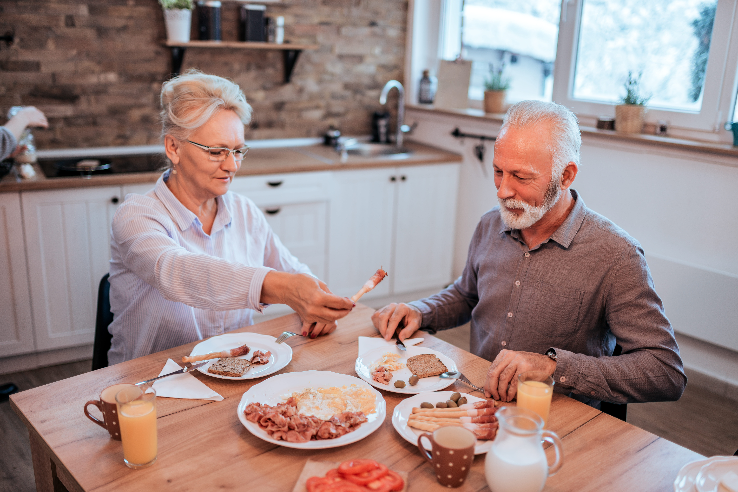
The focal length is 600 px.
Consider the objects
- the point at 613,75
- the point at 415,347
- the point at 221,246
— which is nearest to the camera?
the point at 415,347

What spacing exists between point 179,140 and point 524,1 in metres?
2.75

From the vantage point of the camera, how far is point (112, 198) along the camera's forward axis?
2896mm

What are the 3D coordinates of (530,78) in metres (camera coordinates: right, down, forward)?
(1.02, -1.06, 3.77)

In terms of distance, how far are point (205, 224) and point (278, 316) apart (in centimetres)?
165

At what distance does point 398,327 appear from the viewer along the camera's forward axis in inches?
67.1

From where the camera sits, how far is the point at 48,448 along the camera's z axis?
1.15 m

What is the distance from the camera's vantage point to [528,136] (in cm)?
157

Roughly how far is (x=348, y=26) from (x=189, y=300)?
3.05 metres

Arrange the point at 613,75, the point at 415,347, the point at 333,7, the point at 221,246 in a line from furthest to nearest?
the point at 333,7 → the point at 613,75 → the point at 221,246 → the point at 415,347

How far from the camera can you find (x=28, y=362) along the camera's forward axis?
116 inches

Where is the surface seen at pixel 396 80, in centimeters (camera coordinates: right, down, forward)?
(20, -122, 439)

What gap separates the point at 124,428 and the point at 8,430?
1796 mm

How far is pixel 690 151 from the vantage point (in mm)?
2713

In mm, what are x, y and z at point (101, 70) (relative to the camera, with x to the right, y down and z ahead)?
(-1481, -976, 3309)

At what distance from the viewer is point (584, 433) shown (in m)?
1.23

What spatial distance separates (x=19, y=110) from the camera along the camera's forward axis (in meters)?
2.82

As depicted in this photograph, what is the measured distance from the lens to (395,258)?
3.81 meters

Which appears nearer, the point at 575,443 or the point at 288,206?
the point at 575,443

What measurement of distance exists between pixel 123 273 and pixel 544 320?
1.21 m

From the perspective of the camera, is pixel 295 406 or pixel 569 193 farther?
pixel 569 193

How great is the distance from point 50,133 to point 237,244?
1959 millimetres
